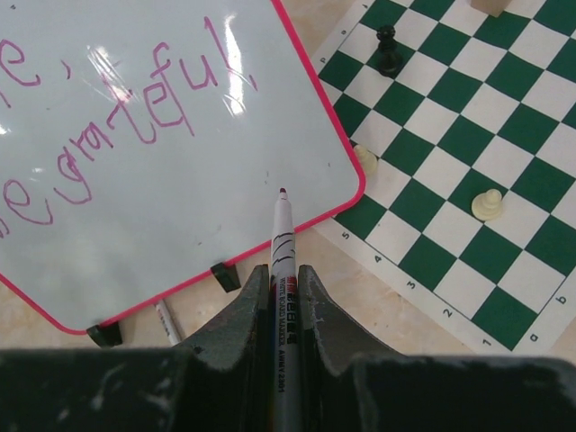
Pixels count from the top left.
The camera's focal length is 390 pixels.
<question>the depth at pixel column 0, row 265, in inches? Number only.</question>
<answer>14.3</answer>
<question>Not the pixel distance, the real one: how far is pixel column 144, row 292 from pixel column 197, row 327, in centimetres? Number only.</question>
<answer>6.3</answer>
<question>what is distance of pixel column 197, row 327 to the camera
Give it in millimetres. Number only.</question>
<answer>396</answer>
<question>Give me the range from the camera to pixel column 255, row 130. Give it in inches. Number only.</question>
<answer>12.3</answer>
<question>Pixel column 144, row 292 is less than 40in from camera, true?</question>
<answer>yes</answer>
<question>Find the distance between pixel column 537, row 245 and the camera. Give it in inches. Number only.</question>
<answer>12.3</answer>
